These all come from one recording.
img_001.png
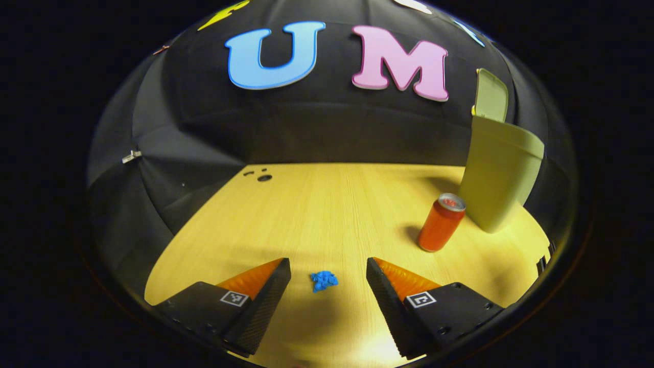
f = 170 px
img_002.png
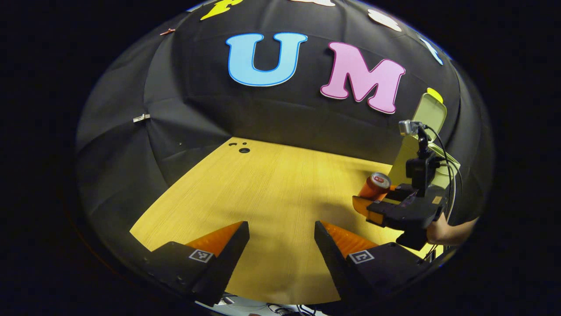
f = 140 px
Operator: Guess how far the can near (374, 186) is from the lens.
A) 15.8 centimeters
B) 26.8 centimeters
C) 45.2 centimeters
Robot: B)
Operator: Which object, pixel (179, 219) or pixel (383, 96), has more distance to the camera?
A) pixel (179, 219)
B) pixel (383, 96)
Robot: B)
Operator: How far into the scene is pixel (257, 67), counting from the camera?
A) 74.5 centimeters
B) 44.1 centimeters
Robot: B)
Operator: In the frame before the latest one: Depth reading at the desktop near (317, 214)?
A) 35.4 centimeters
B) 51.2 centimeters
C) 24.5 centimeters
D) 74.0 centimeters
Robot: A)
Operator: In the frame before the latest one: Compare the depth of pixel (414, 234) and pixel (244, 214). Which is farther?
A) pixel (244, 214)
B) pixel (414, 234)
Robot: A)
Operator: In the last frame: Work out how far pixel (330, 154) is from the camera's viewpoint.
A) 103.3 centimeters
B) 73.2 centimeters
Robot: B)
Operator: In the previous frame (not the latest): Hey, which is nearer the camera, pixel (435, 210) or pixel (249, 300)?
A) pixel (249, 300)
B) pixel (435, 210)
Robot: A)
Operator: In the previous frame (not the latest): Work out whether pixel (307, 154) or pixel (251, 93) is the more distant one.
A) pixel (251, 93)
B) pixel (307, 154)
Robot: B)
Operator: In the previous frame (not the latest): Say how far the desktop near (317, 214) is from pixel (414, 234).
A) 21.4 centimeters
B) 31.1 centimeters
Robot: A)
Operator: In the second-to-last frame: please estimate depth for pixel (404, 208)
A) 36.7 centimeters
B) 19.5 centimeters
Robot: A)
